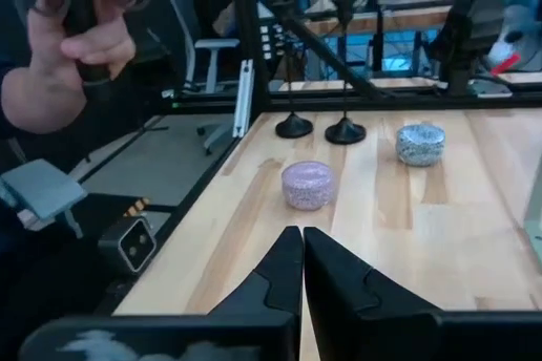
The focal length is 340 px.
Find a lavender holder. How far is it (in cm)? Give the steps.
Location: (309, 183)
Opposite edges: (283, 186), (334, 186)
Size in pixels = 334 - 283 = 51 px
Actual size ≈ 6.1 cm
Distance from the camera = focal length * actual size / size in pixels = 340 * 6.1 / 51 = 40.7 cm
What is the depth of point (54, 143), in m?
2.333
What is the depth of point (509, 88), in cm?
59.3
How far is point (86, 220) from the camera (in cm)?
186.1
